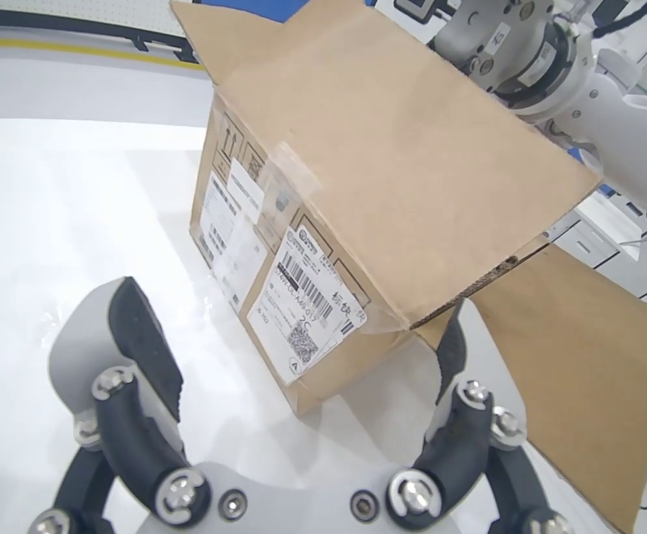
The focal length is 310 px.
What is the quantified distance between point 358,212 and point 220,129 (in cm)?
14.1

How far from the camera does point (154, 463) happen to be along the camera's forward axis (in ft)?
0.195

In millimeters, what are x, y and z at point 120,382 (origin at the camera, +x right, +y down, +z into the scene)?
(-48, 27, 68)

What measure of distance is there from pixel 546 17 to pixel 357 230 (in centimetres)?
20.3

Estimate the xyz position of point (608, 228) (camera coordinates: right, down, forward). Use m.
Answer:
(1.210, -0.166, 1.351)

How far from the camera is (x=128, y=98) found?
1.567 m

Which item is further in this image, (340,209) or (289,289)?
(289,289)

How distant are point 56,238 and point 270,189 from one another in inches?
8.90

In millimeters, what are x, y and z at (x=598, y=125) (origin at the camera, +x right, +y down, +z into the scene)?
(240, -124, 278)

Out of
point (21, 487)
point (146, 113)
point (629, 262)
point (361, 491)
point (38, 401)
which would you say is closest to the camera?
point (361, 491)

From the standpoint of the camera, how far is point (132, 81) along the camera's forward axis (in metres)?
1.682

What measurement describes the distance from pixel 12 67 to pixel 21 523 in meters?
2.070

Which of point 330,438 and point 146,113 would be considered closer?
point 330,438

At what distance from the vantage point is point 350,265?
0.578ft

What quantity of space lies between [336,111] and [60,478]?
0.297 metres

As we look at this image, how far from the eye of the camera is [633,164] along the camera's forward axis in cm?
27.7

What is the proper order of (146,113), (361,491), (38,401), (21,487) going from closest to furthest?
(361,491), (21,487), (38,401), (146,113)

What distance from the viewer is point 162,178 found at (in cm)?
38.4

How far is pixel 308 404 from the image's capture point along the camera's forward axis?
9.73 inches

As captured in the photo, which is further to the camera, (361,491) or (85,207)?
(85,207)

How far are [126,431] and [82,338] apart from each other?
26 millimetres

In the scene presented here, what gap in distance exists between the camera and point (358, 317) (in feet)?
0.598

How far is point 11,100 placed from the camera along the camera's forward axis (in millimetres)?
1193
